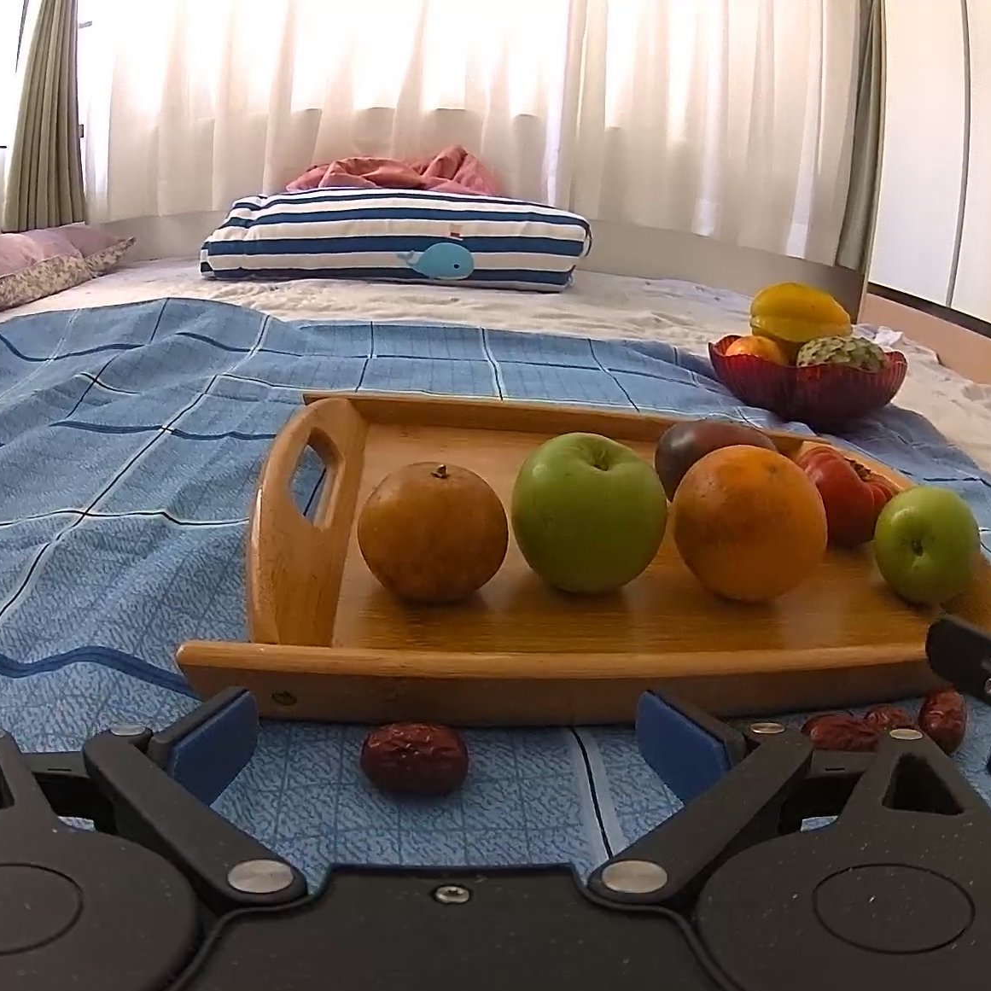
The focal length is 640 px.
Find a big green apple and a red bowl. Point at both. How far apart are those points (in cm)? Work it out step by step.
Big green apple: pixel (589, 523), depth: about 22.3 cm
Red bowl: pixel (809, 385), depth: about 51.4 cm
Gap in the image plane: about 31.5 cm
Depth gap = 51.4 - 22.3 = 29.1 cm
Distance = sqrt(gap in the image plane^2 + depth gap^2) = sqrt(31.5^2 + 29.1^2) = 42.9 cm
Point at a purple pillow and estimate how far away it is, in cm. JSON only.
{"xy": [2, 270], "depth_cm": 97.6}
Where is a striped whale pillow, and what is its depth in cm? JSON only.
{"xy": [395, 244], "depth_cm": 105.3}
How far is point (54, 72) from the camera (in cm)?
107.3
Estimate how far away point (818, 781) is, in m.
0.081
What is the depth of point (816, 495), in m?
0.235
